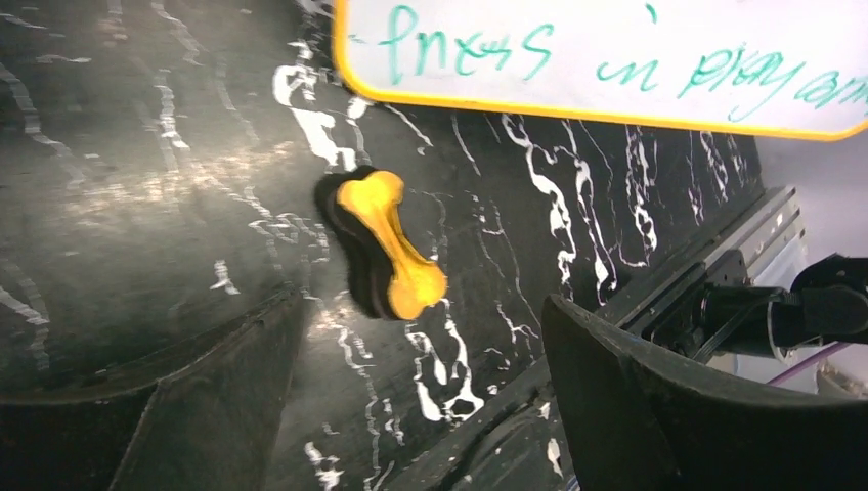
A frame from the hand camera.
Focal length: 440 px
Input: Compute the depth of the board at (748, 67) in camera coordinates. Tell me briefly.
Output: Roughly 9.8 inches.
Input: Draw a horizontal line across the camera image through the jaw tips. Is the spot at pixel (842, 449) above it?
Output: No.
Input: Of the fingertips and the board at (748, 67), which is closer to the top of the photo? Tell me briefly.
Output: The board at (748, 67) is closer to the top edge than the fingertips.
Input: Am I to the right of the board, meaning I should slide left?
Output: no
